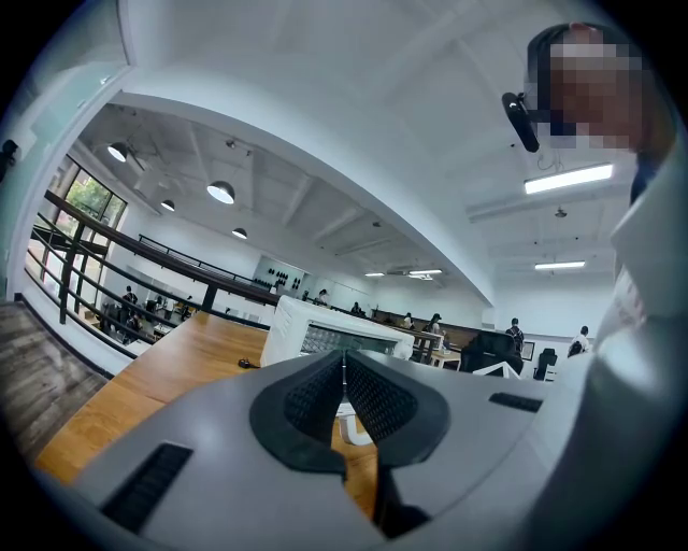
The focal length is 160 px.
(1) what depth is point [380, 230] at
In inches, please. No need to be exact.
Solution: 169 in
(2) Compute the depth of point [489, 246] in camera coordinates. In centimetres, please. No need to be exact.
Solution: 333 cm
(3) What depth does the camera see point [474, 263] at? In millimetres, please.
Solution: 2938 mm
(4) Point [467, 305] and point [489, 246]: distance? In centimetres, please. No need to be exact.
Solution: 201 cm
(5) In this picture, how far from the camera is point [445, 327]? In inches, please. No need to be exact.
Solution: 183 in
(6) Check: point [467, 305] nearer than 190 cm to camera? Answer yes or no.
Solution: no
